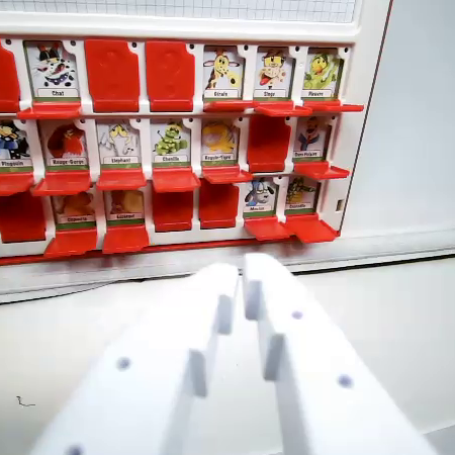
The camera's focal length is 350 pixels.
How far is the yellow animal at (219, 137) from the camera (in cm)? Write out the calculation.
Actual size ≈ 2.1 cm
Edges: (202, 137), (234, 137)
Size in the image = 234 − 202 = 32 px
Depth = focal length × actual size ÷ size in the image = 350 × 2.1 ÷ 32 = 23.0 cm
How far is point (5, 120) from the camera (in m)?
0.20
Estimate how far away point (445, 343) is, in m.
0.28
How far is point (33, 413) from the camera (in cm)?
22.2
